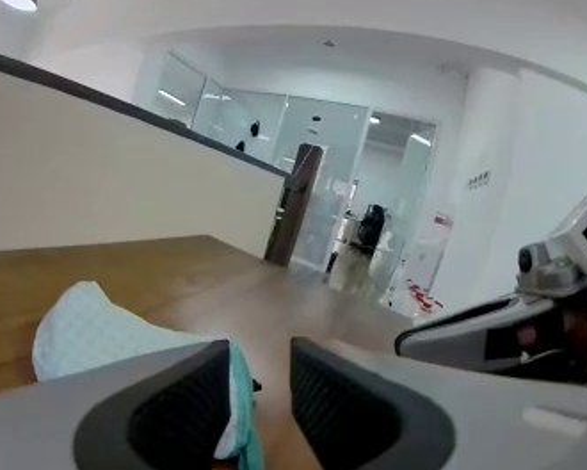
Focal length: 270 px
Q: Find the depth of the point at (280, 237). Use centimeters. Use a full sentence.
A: The z-distance from the camera to the point at (280, 237) is 176.7 cm.
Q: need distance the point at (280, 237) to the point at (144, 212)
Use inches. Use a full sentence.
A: The straight-line distance between the point at (280, 237) and the point at (144, 212) is 49.7 in.
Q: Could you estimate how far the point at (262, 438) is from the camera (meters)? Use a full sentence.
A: The point at (262, 438) appears at a camera distance of 0.201 m.
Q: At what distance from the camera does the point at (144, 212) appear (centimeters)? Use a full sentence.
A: The estimated depth of the point at (144, 212) from the camera is 52.8 cm.
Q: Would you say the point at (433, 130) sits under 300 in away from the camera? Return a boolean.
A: true
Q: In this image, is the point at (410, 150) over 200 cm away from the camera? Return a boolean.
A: true
